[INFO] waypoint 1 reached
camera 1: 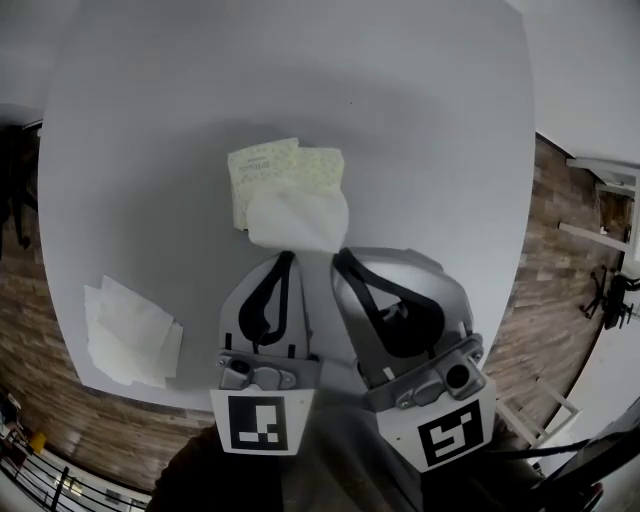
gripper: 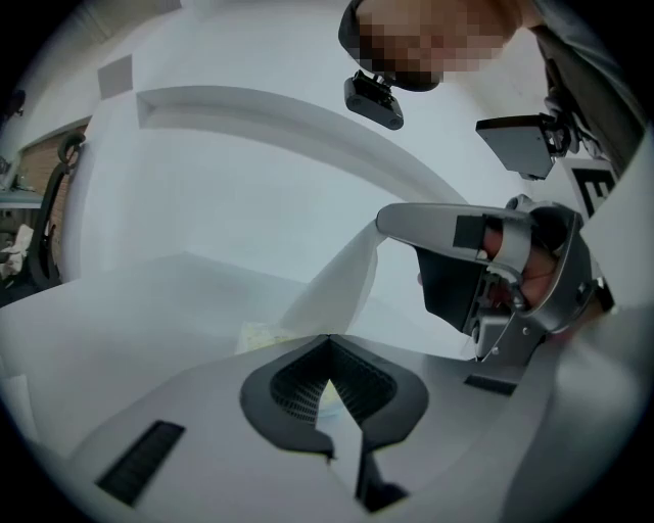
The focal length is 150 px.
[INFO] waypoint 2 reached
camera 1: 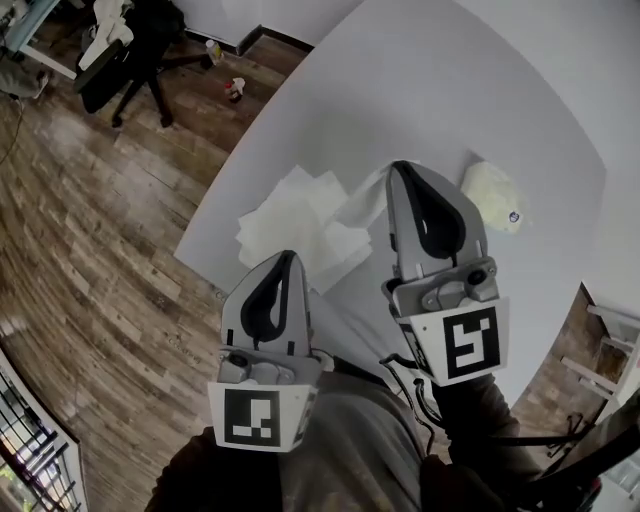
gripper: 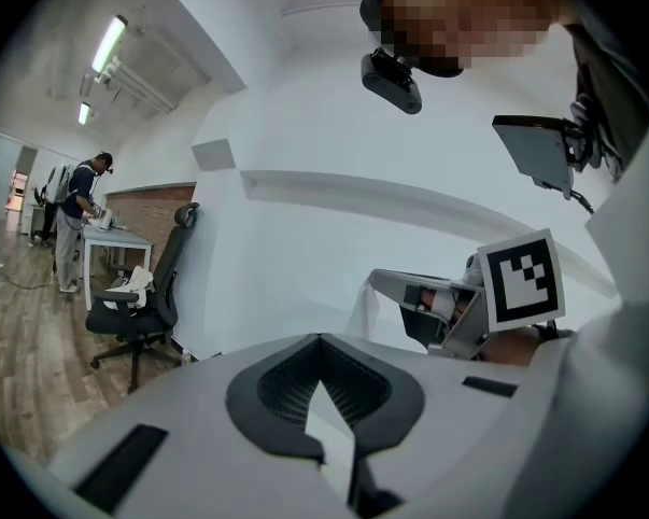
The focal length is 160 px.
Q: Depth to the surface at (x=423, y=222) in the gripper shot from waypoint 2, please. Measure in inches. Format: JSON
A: {"result_in": 35.0}
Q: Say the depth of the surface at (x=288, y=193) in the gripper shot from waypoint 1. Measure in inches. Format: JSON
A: {"result_in": 26.2}
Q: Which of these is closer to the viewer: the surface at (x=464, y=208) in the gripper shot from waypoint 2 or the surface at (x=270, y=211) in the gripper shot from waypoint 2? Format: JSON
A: {"result": "surface at (x=464, y=208) in the gripper shot from waypoint 2"}
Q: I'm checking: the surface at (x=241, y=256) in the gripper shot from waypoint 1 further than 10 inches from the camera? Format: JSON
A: {"result": true}
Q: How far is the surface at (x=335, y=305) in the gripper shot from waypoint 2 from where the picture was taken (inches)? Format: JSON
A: {"result_in": 38.1}
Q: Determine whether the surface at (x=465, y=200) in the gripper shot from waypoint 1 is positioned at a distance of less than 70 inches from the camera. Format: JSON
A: {"result": true}
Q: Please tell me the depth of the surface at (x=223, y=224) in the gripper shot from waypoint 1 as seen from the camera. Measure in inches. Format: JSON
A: {"result_in": 24.0}
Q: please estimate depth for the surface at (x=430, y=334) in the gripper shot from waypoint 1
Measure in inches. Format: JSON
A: {"result_in": 40.3}
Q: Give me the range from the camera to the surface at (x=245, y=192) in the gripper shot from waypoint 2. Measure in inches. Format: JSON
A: {"result_in": 41.1}
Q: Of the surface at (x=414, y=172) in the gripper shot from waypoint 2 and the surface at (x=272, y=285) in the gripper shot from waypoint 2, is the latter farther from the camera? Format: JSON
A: {"result": true}
